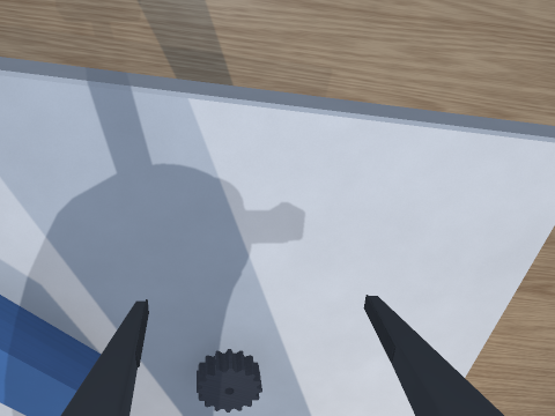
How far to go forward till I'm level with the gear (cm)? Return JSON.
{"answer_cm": 9.4}

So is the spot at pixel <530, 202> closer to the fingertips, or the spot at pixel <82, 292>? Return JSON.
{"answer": "spot at pixel <82, 292>"}

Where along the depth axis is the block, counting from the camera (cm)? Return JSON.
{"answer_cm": 25.1}

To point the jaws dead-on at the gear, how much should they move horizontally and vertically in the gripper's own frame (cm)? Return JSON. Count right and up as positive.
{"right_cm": -0.4, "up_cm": -13.7}

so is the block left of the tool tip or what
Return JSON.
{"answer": true}

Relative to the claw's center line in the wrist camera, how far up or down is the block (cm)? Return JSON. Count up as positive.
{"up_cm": -9.3}

